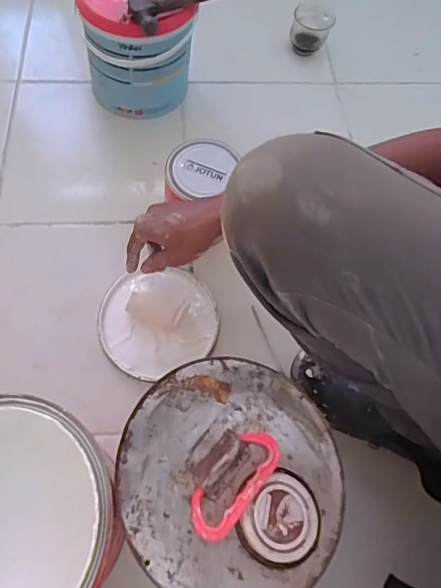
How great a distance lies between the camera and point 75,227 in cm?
68.7

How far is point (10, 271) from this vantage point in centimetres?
64.9

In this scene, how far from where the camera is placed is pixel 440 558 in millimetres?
636

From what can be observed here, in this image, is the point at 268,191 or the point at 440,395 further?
the point at 440,395

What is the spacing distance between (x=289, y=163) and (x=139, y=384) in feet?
1.352

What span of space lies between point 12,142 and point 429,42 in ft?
3.877

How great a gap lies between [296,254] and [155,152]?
52.1 centimetres

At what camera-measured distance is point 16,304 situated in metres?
0.634

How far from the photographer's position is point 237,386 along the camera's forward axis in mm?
413

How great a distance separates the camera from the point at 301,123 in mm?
891

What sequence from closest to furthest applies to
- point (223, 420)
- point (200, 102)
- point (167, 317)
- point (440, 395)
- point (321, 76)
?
1. point (440, 395)
2. point (223, 420)
3. point (167, 317)
4. point (200, 102)
5. point (321, 76)

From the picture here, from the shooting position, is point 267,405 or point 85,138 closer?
point 267,405

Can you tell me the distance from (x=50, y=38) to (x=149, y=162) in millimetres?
335

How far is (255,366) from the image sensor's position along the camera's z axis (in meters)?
0.419

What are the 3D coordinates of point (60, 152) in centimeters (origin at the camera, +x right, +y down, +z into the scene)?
(-27.0, -23.8, 73.3)

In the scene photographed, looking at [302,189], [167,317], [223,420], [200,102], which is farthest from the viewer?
[200,102]

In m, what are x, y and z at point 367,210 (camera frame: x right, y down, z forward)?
(0.089, -0.052, 0.287)

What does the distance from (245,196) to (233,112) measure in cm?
63.2

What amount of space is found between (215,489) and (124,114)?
61.4cm

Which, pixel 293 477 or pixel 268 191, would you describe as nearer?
pixel 268 191

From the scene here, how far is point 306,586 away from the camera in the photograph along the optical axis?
0.374 meters

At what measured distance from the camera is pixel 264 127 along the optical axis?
89.7 cm

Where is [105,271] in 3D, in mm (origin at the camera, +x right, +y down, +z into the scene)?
(-170, -34, 672)
